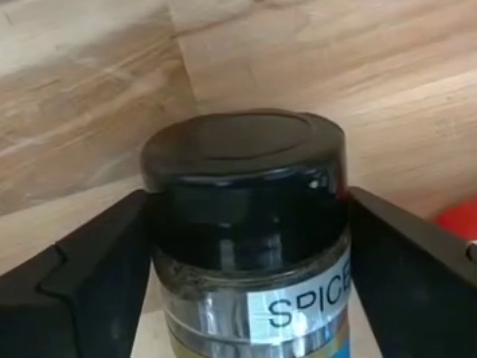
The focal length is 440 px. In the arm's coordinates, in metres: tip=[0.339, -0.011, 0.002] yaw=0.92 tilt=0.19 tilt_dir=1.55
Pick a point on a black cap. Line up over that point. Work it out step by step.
Black cap: pixel (243, 168)
Going straight down, the gripper lands at: (252, 201)
Gap right in the picture ≈ -0.008 m
Gap up in the picture ≈ 0.017 m
Picture right, in the arm's axes = (cos(yaw), sin(yaw)) = (cos(0.92), sin(0.92)) = (0.606, 0.796)
Picture up, in the arm's axes = (-sin(yaw), cos(yaw)) = (-0.796, 0.606)
Move = gap right * picture right + gap up * picture up = -0.008 * (0.606, 0.796) + 0.017 * (-0.796, 0.606) = (-0.018, 0.004) m
Goal = tip + move = (0.339, -0.011) + (-0.018, 0.004) = (0.321, -0.007) m
Distance to move = sqrt((-0.018)^2 + 0.004^2) = 0.018 m
Lined up to begin with (within 0.02 m)? 0.018 < 0.02, so yes
